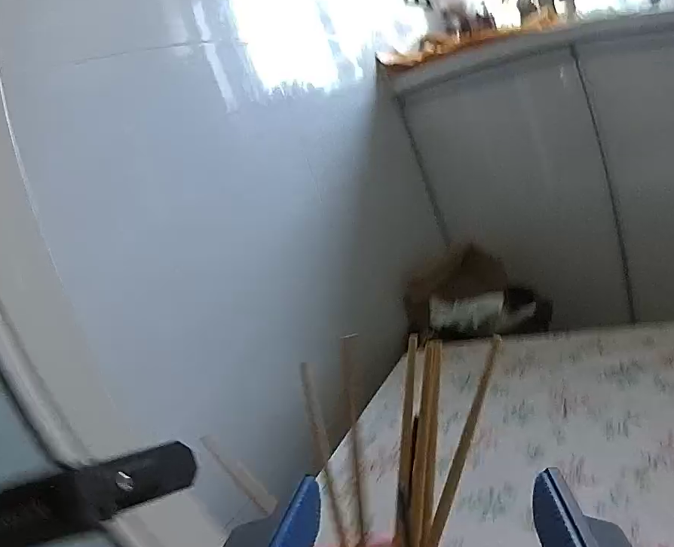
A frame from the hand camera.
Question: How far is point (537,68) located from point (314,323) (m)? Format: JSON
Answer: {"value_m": 0.648}

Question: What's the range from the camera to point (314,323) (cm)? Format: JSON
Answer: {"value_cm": 70.9}

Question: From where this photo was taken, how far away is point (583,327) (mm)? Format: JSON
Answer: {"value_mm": 938}

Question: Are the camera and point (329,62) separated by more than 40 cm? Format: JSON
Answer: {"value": true}

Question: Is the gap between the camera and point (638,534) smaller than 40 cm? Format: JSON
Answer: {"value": true}

